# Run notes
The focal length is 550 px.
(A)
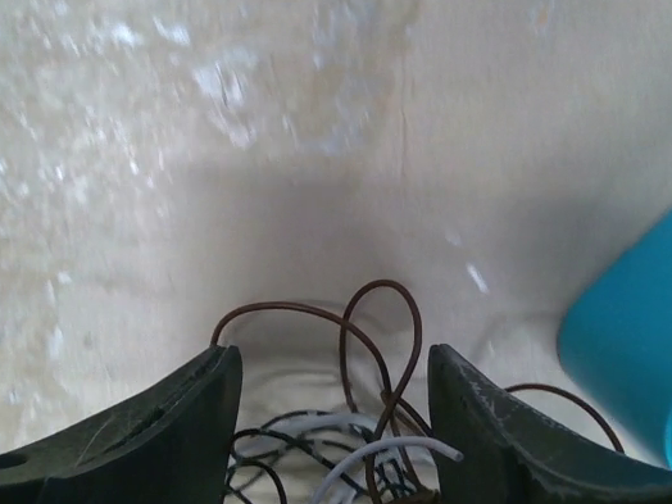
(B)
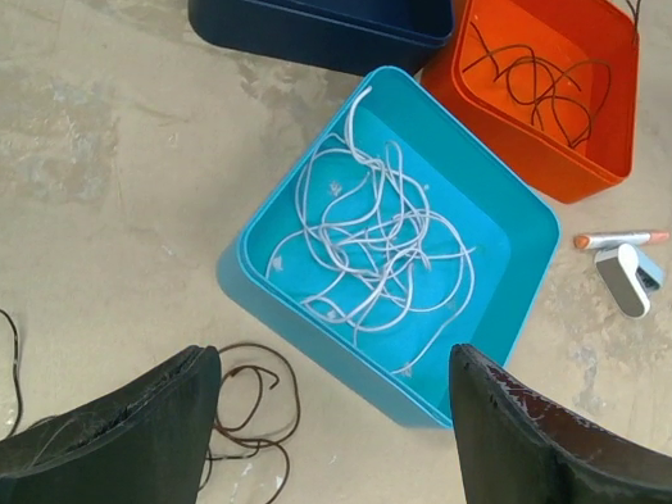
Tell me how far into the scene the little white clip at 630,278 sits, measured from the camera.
466 millimetres
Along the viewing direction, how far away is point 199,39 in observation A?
139 millimetres
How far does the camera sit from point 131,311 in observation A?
155 millimetres
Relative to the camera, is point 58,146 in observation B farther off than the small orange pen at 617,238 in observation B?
No
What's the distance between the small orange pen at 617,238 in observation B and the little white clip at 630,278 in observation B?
45 millimetres
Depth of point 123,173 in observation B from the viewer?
344 millimetres
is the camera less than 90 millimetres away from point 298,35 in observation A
No
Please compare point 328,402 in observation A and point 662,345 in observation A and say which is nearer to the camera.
Point 662,345 in observation A
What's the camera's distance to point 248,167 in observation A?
148 millimetres
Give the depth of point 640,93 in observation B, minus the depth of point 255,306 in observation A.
430 millimetres
